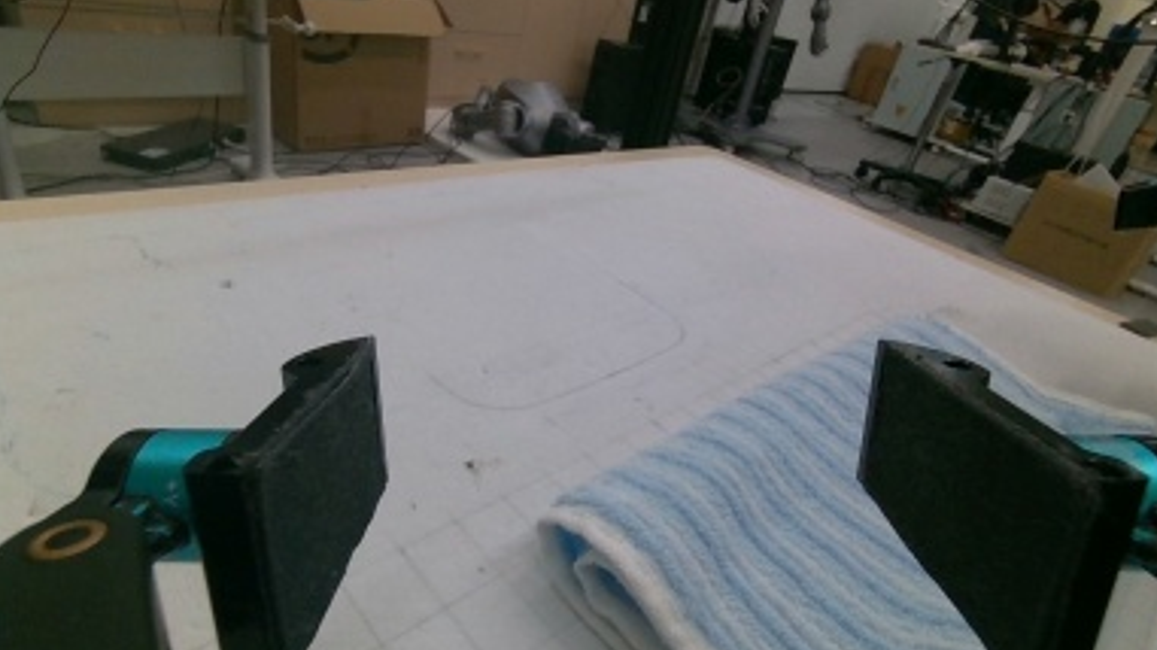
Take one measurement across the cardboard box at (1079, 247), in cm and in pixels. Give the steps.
Actual size ~ 33.7 cm
Endpoints: (1064, 278), (1104, 197)
Size in pixels = sqrt((1104 - 1064)**2 + (278 - 197)**2) = 90 px
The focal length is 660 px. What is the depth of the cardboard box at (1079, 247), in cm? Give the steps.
Distance from the camera = focal length * actual size / size in pixels = 660 * 33.7 / 90 = 247.1 cm
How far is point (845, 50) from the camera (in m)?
4.355
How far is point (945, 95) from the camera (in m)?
3.704
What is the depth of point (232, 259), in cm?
32.0
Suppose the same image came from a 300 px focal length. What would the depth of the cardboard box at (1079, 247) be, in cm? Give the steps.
Distance from the camera = focal length * actual size / size in pixels = 300 * 33.7 / 90 = 112.3 cm
